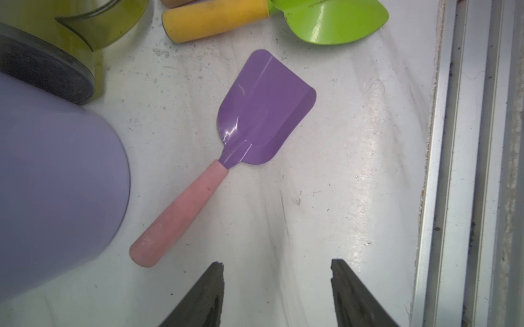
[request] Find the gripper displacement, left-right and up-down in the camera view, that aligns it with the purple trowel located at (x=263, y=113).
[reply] 0.6 cm to the left; 5.0 cm up.
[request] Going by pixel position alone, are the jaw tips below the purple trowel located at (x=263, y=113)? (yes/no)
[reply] Yes.
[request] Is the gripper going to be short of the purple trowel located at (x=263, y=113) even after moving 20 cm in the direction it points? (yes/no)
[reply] No.
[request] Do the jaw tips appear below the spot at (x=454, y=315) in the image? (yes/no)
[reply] No.
